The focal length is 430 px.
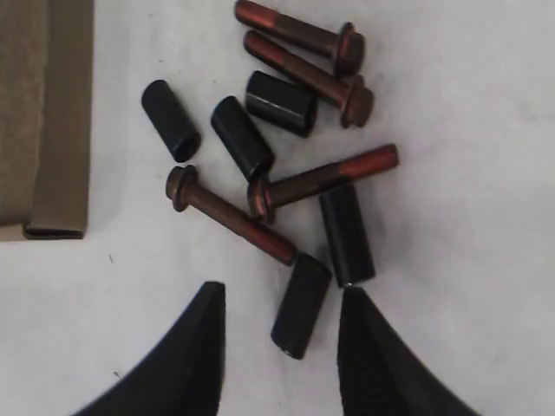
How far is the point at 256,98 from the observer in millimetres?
196

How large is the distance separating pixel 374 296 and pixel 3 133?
8.33 inches

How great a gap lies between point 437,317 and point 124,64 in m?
0.200

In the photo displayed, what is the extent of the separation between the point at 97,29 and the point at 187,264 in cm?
14.0

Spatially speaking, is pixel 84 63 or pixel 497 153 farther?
pixel 84 63

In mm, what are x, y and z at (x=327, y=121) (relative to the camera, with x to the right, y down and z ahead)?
(23, -32, 201)

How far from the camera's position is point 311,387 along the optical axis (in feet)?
0.626

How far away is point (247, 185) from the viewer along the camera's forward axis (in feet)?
0.684

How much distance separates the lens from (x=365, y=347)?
0.297 feet

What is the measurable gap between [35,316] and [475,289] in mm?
217

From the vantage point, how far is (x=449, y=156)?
0.608 ft

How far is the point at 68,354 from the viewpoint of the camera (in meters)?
0.221

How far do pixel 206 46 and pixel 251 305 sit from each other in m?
0.132

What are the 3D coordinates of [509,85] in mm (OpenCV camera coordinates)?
(94, -43, 177)

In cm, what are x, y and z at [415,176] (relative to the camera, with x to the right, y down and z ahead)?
(6.1, -0.6, 18.9)

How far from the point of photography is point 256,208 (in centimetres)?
19.4

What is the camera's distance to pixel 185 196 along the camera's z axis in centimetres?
20.5

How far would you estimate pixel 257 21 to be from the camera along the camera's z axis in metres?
0.202

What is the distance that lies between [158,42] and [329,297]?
15.8 centimetres

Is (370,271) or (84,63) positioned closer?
(370,271)
